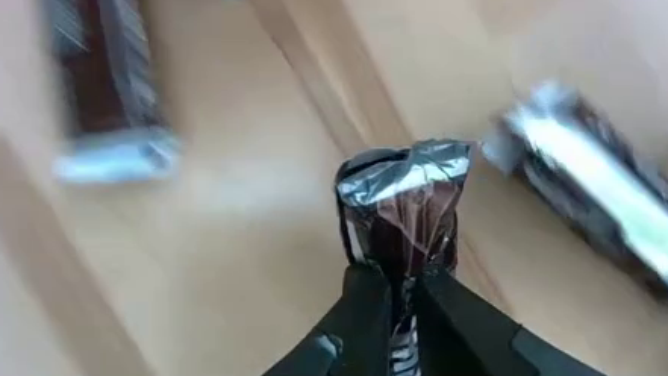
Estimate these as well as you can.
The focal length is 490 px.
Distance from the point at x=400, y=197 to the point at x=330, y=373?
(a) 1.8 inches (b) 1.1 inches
(a)
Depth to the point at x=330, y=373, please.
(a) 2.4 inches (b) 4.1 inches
(a)
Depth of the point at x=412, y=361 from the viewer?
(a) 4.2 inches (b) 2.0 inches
(a)
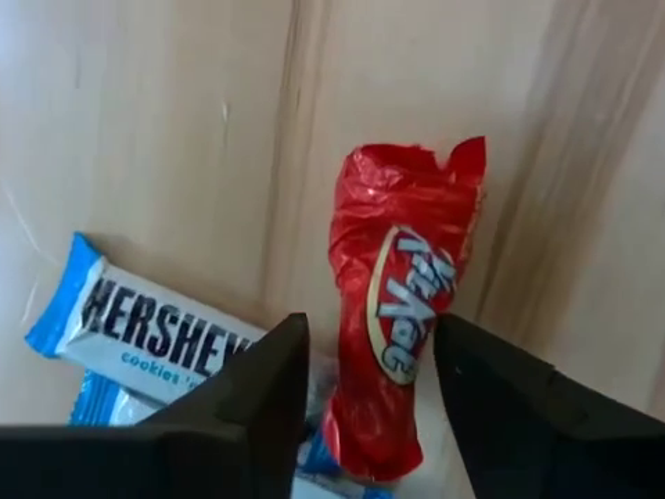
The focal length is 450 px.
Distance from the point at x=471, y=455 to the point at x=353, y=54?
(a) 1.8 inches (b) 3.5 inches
(b)
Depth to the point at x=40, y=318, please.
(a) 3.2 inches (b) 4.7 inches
(b)
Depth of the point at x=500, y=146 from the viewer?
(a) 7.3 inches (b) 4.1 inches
(b)
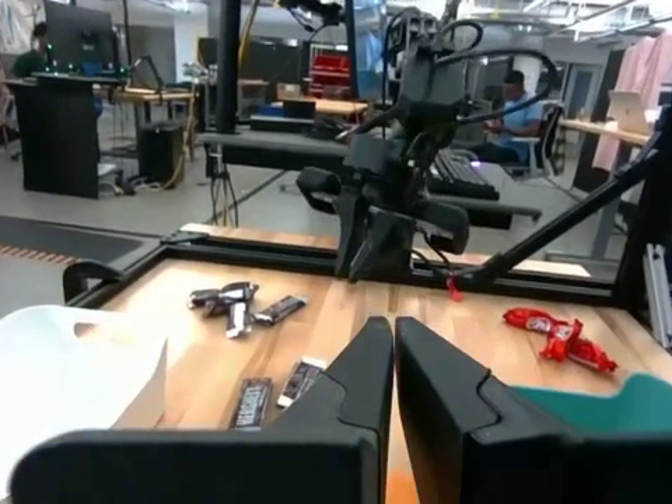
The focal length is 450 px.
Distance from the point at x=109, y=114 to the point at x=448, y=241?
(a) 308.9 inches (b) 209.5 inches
(b)
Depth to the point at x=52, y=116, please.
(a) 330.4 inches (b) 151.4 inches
(b)
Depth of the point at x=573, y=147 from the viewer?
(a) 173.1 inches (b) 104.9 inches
(a)
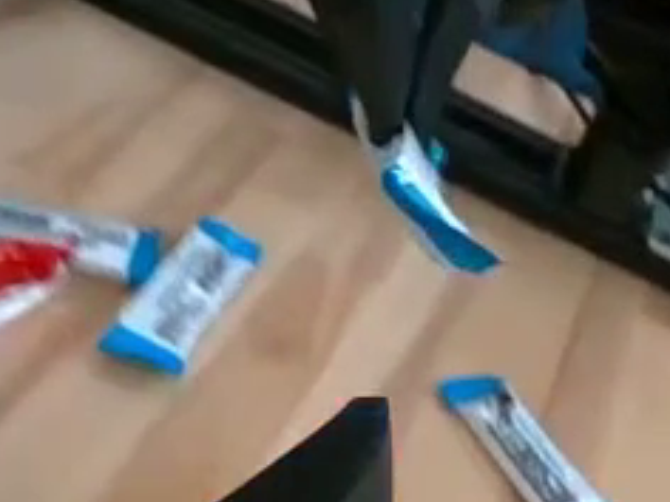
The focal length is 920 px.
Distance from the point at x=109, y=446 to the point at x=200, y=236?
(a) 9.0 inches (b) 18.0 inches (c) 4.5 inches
(c)
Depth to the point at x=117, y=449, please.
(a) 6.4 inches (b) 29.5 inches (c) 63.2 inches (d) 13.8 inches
(d)
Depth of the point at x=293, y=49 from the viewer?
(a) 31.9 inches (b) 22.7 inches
(b)
